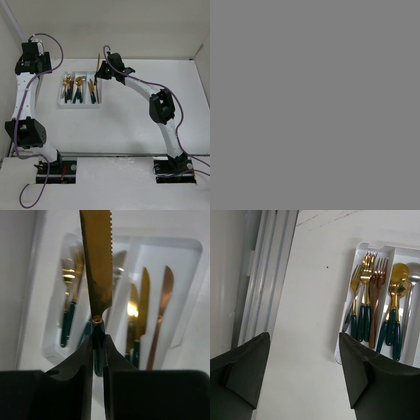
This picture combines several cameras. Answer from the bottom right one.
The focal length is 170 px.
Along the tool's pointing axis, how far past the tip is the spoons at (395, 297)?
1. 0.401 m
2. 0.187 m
2

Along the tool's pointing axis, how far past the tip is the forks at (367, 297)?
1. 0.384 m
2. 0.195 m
2

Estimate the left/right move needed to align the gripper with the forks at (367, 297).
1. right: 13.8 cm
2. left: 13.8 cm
1

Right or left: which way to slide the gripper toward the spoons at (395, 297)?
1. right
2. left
1

